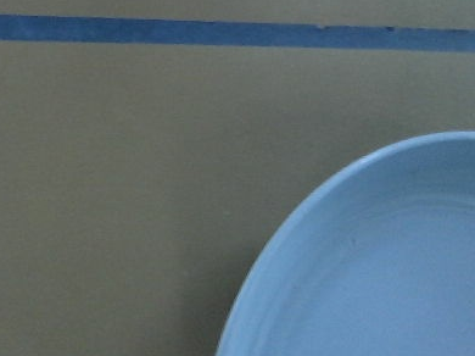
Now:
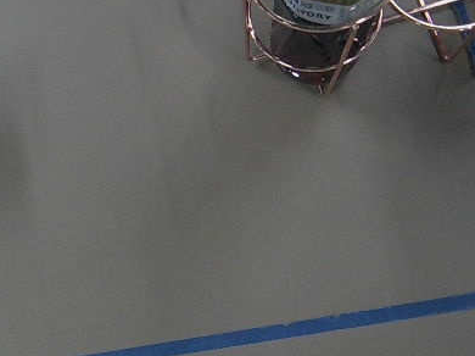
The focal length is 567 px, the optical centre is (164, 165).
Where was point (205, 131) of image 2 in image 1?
out of view
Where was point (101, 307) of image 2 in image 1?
out of view
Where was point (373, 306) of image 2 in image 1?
[451, 23]
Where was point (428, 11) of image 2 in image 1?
out of view
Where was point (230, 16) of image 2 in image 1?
out of view
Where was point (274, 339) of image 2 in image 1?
[300, 45]
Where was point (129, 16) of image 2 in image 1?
out of view
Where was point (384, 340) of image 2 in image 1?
[461, 74]
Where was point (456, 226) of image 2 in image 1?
out of view
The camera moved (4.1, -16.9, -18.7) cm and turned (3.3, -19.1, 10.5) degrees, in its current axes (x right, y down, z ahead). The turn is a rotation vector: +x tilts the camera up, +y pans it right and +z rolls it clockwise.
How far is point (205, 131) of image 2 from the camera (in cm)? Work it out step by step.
Match in image 1: out of view, so can't triangulate
Depth by eye ≈ 42.4 cm
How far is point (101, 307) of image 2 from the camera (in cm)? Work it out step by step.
Match in image 1: out of view, so can't triangulate
Depth by eye ≈ 41.0 cm
